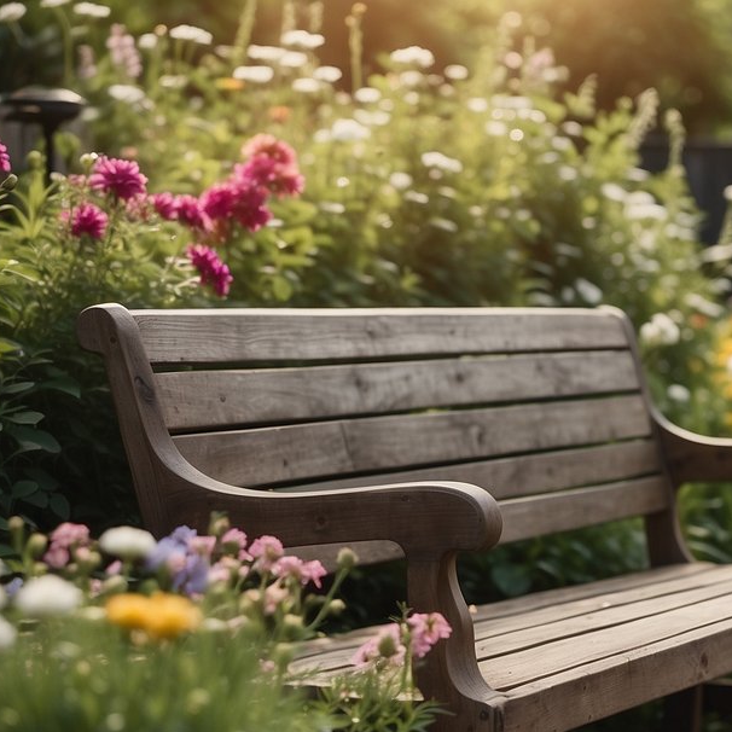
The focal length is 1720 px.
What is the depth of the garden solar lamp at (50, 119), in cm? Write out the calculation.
Opposite edges: (4, 95), (53, 172)
Real size ≈ 22.2 cm
Apparent size = √((53 - 4)² + (172 - 95)²) = 91 px
Distance = focal length · real size / apparent size = 1720 · 22.2 / 91 = 419.6 cm
